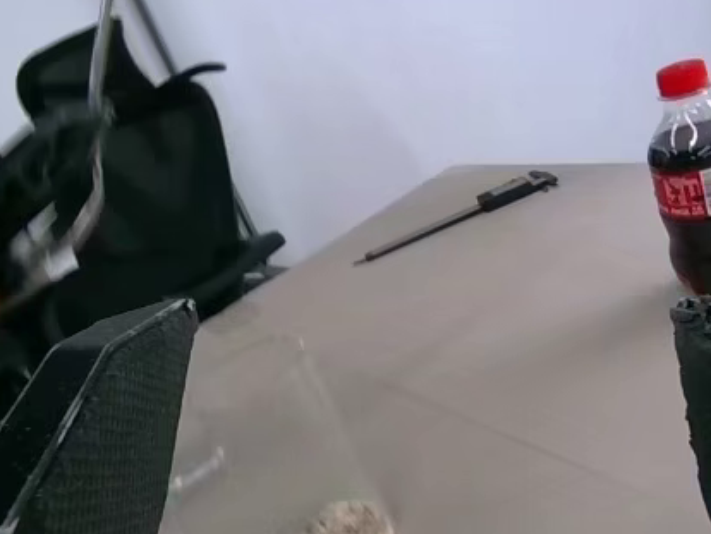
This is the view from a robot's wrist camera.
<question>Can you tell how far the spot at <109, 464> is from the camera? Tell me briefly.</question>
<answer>0.069 m, roughly.</answer>
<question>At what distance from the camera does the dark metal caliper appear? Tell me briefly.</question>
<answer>0.736 m from the camera.</answer>
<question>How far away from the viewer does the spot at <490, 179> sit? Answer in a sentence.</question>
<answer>It's about 0.805 m away.</answer>
